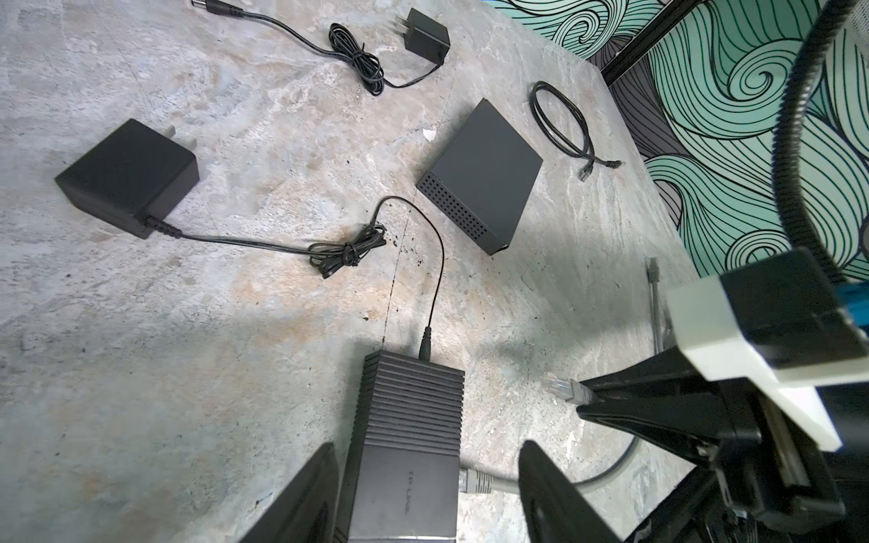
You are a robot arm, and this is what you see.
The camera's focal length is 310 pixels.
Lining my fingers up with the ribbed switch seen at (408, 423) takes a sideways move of 1.1 cm to the left.
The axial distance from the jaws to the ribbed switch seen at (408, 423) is 6.7 cm.
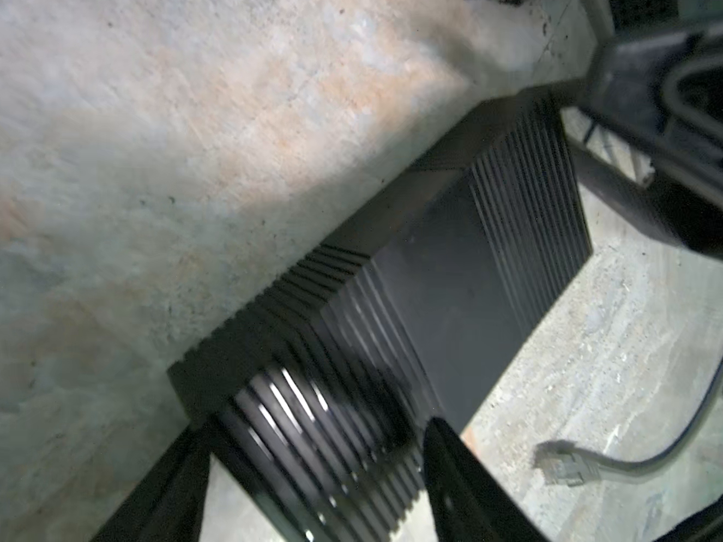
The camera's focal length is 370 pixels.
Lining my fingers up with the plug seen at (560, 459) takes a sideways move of 12.3 cm to the right.
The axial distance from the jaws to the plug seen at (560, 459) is 5.1 cm.
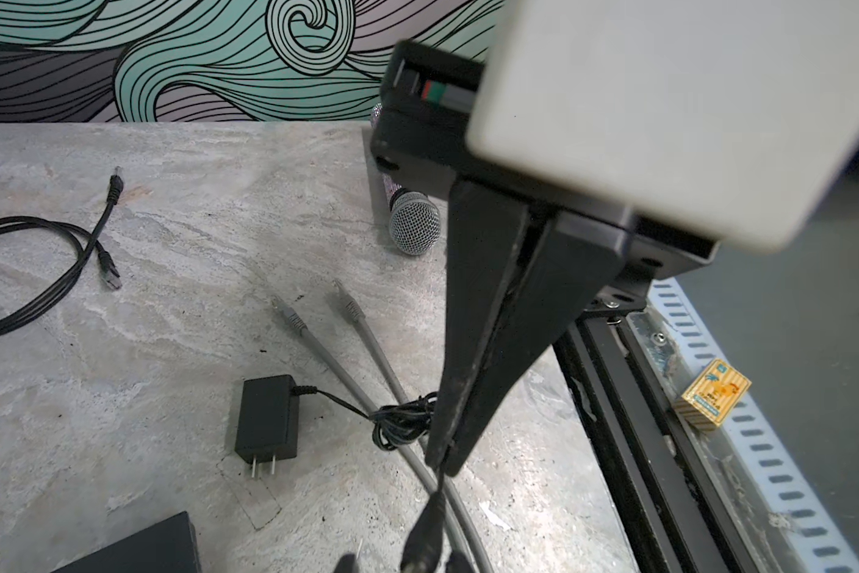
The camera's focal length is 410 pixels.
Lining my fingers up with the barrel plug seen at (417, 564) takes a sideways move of 0.4 cm to the right.
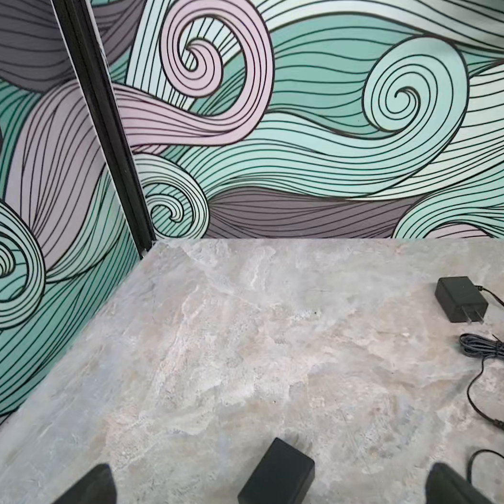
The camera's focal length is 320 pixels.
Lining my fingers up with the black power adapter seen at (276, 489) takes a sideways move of 0.7 cm to the right.
